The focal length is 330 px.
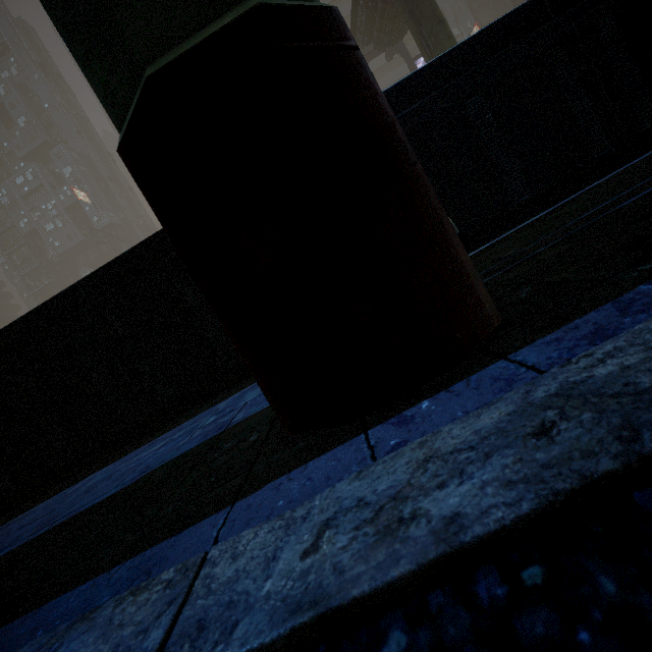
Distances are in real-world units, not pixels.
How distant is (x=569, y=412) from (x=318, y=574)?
1.51ft

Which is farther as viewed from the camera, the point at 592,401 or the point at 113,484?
the point at 113,484

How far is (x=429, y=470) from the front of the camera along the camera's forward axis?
0.57 metres

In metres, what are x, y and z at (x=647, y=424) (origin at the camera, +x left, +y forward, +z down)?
(-0.42, 0.42, 0.13)

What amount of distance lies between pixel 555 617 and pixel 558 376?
41 centimetres

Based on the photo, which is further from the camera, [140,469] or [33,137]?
[33,137]

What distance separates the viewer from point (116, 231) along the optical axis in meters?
59.2

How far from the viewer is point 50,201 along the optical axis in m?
56.1

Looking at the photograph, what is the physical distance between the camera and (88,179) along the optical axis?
56.2m

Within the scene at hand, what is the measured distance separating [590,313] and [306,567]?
88 centimetres

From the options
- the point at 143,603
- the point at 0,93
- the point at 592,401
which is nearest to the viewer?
the point at 592,401

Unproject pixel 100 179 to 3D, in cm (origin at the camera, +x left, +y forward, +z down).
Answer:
(4036, 5831, -2615)

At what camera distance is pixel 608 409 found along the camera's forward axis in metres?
0.48

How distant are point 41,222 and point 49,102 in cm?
2134

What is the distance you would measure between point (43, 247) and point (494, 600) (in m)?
78.5

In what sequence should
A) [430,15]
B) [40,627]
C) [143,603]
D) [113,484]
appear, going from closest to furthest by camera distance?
[143,603] < [40,627] < [113,484] < [430,15]

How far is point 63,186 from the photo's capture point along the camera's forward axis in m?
55.6

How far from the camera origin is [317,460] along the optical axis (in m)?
0.88

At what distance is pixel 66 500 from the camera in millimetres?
2586

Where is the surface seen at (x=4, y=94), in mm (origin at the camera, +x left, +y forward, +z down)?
(55182, 55969, -39790)

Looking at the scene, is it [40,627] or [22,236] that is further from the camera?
[22,236]

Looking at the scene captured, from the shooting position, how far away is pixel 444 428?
66cm

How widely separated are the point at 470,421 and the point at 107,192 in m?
74.1
